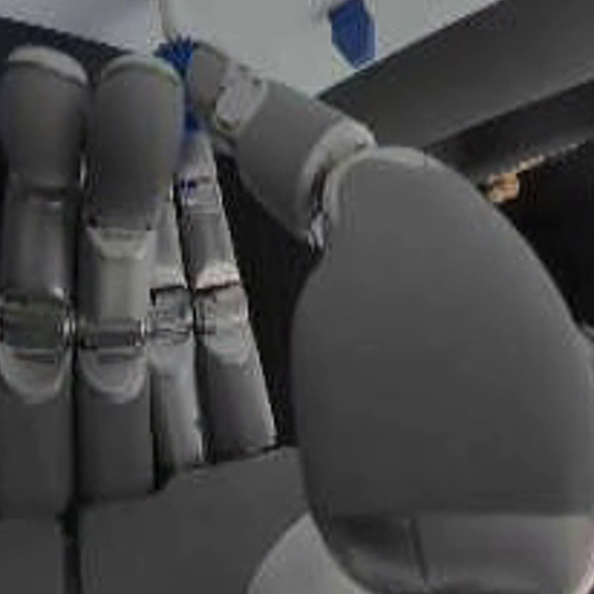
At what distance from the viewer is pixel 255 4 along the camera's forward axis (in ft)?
0.465

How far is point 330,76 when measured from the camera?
0.774ft

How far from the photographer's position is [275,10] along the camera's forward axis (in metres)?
0.150

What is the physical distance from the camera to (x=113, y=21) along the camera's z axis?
0.121 meters

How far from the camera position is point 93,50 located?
0.135 m

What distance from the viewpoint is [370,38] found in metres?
0.158

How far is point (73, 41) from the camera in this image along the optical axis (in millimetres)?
124
